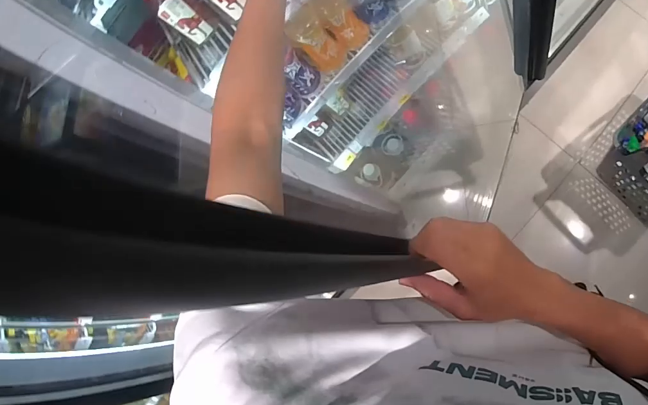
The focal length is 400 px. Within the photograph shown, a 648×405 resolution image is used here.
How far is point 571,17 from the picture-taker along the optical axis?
108.3 cm

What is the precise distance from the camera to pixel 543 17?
0.778 meters

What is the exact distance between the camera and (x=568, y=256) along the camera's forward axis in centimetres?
135.2

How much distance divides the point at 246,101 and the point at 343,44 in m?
0.496

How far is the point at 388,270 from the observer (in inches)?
12.54

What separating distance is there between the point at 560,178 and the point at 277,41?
53.99 inches

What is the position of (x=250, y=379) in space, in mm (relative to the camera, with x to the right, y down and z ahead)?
(-51, 108, 224)

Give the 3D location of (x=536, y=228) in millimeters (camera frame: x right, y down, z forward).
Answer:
(836, 120, 1413)

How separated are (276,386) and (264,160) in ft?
0.698

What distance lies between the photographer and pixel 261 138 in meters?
0.386

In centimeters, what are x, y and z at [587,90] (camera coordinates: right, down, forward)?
(108.6, -46.3, 133.3)

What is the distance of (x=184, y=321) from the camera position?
0.260m

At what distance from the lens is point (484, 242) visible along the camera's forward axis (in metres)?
0.314

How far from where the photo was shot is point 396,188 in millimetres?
1269

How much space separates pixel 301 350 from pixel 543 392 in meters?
0.184

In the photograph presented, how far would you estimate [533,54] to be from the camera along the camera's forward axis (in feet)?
3.100
